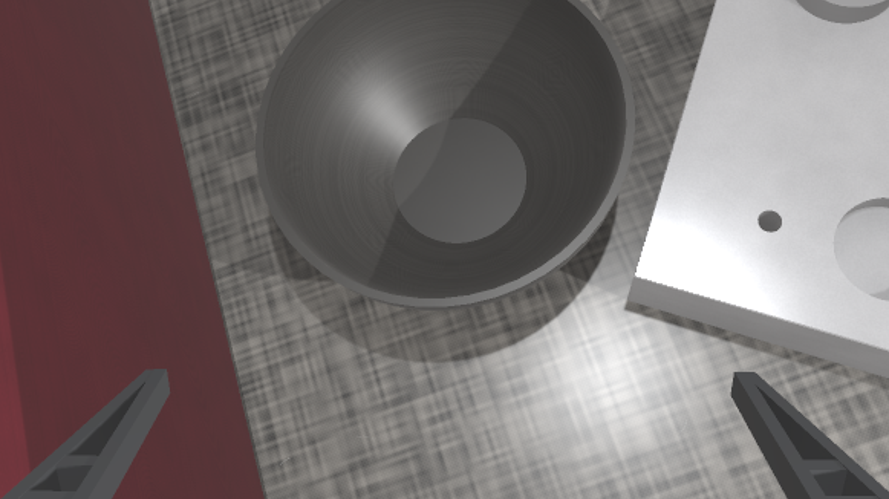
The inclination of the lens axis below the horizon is 71°.
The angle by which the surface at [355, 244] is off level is 51°.
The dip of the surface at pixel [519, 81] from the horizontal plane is 45°.
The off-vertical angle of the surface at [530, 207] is 52°.
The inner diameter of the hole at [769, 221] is 9 mm.
